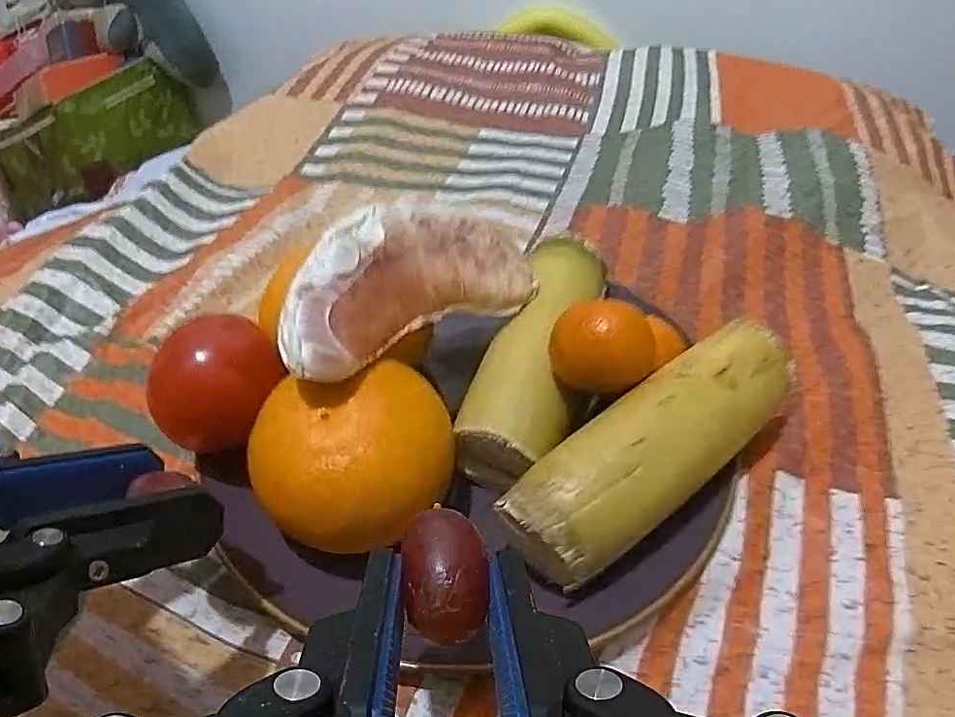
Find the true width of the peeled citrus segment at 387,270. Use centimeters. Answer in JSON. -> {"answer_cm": 4.3}
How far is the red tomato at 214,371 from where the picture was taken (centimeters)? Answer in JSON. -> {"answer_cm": 18.4}
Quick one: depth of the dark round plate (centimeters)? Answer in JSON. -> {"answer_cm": 17.6}
